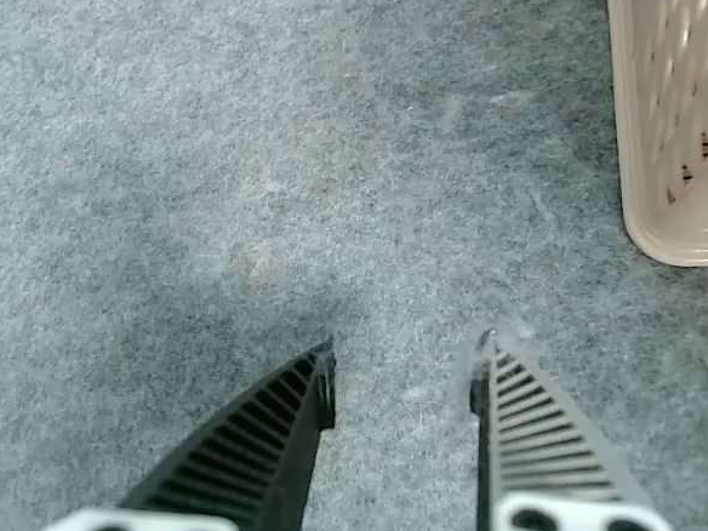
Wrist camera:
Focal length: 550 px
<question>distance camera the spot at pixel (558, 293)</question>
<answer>7.5 inches or so.</answer>
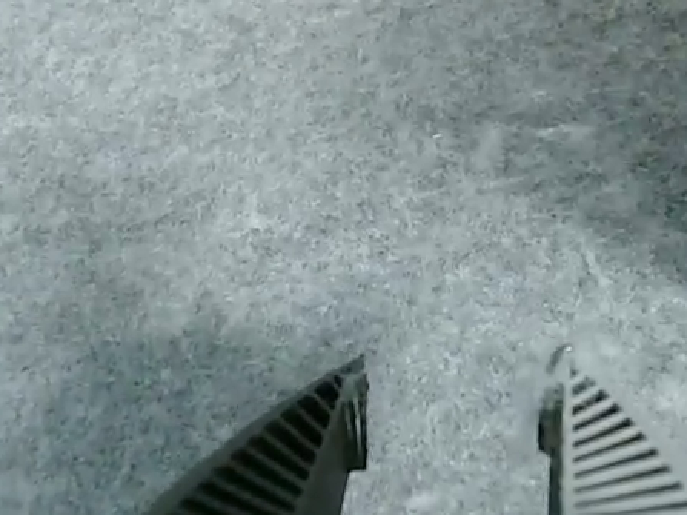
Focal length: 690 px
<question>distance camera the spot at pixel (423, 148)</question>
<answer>8.9 inches or so.</answer>
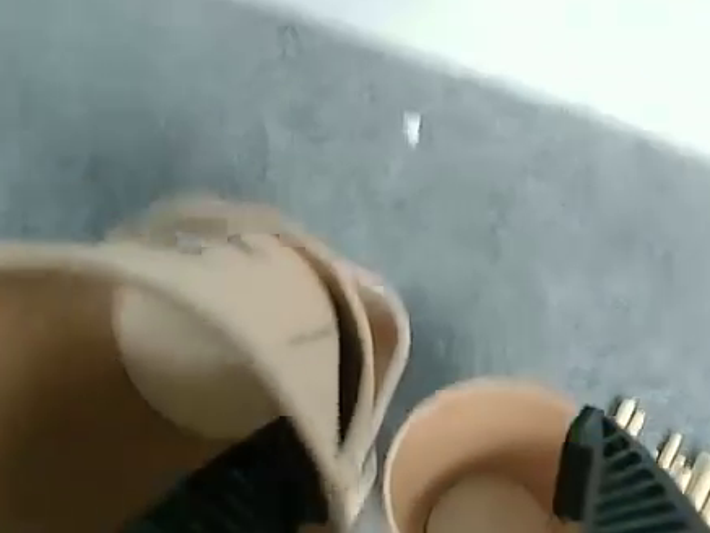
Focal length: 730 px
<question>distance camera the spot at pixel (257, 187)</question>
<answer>14.4 inches or so.</answer>
